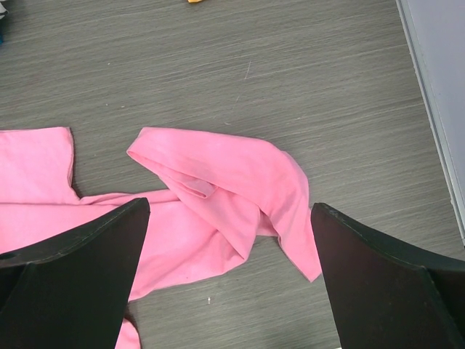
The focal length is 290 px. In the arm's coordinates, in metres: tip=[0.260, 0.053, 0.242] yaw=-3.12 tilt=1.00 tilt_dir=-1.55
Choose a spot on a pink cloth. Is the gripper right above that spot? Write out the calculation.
Pink cloth: pixel (237, 189)
Spot straight below the gripper: (230, 208)
Gap right in the picture ≈ 0.010 m
Gap up in the picture ≈ 0.024 m
Picture right, in the arm's axes = (cos(yaw), sin(yaw)) = (cos(-3.12), sin(-3.12)) = (-1.000, -0.022)
Picture up, in the arm's axes = (-sin(yaw), cos(yaw)) = (0.022, -1.000)
Move = gap right × picture right + gap up × picture up = 0.010 × (-1.000, -0.022) + 0.024 × (0.022, -1.000) = (-0.009, -0.024) m
Goal = tip + move = (0.260, 0.053) + (-0.009, -0.024) = (0.251, 0.029) m
Distance to move = √((-0.009)² + (-0.024)²) = 0.026 m
Lined up (within 0.02 m)? 0.026 ≥ 0.02, so no
